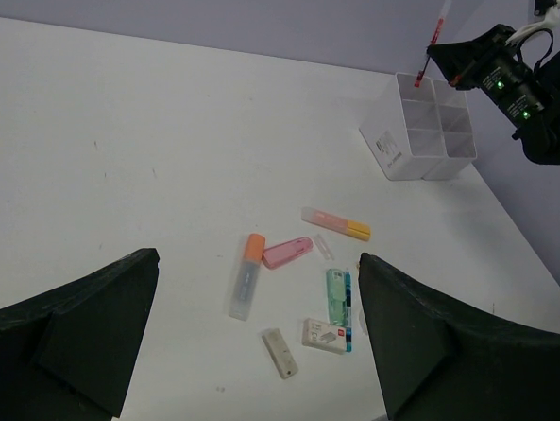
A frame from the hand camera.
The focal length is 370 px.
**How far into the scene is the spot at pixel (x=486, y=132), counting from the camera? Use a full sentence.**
The distance from the camera to the spot at pixel (x=486, y=132) is 88.4 cm.

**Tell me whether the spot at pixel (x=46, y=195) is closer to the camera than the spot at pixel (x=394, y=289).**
No

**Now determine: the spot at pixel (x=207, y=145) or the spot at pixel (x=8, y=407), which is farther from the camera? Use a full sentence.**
When the spot at pixel (x=207, y=145) and the spot at pixel (x=8, y=407) are compared by camera distance, the farther is the spot at pixel (x=207, y=145).

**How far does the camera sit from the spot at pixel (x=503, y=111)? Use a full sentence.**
The camera's distance to the spot at pixel (x=503, y=111) comes out to 55.7 cm.

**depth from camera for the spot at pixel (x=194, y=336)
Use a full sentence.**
The image puts the spot at pixel (x=194, y=336) at a depth of 40.9 cm.

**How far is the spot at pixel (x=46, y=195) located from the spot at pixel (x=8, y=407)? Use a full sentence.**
The spot at pixel (x=46, y=195) and the spot at pixel (x=8, y=407) are 43.7 cm apart.

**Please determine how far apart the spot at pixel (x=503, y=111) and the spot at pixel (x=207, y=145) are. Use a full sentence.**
The distance separating the spot at pixel (x=503, y=111) and the spot at pixel (x=207, y=145) is roughly 45.0 cm.

